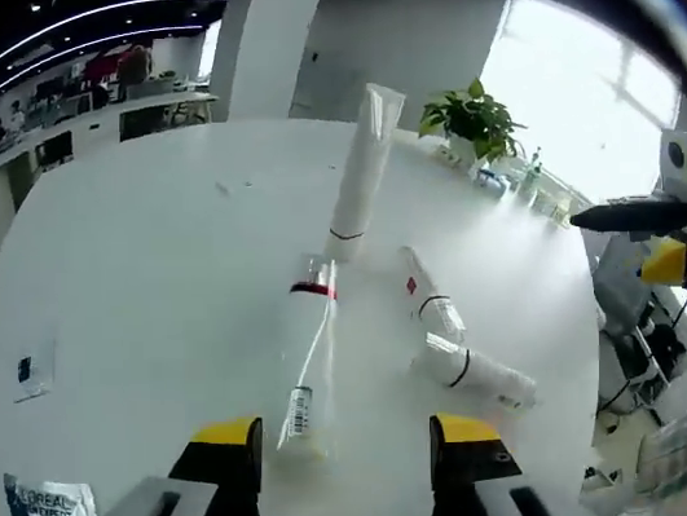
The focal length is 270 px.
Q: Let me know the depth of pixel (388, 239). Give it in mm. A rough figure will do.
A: 360 millimeters
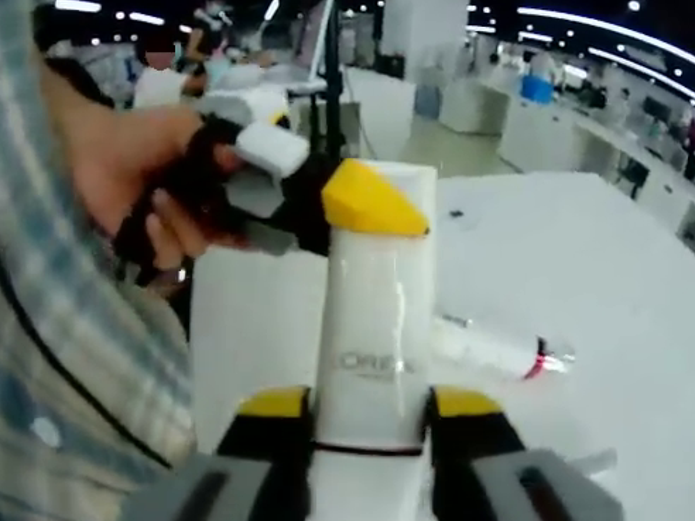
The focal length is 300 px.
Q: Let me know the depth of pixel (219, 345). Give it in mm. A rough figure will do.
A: 276 millimeters
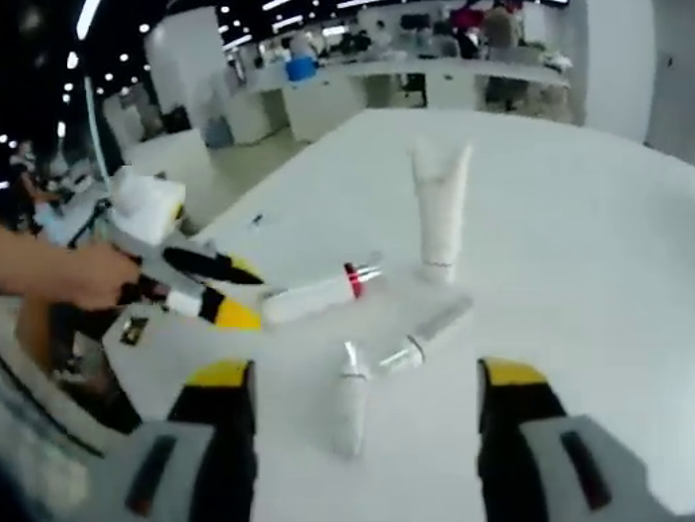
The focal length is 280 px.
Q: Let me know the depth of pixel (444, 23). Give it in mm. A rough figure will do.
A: 3413 millimeters
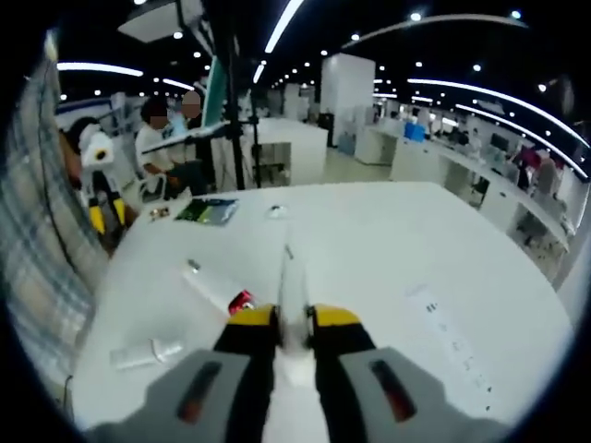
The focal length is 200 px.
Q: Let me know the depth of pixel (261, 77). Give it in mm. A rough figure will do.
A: 4442 millimeters
